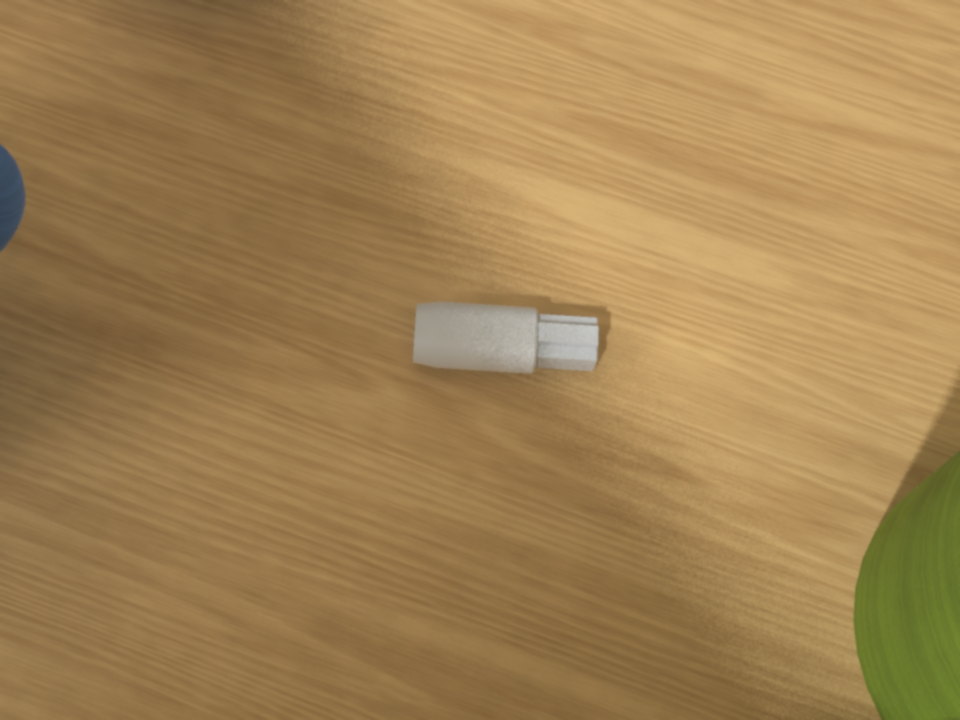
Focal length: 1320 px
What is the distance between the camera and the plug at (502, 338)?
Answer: Estimated at 32.1 cm.
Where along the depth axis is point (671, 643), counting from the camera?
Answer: Roughly 30.6 cm from the viewpoint.
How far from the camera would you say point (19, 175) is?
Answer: Maybe 29.0 cm.
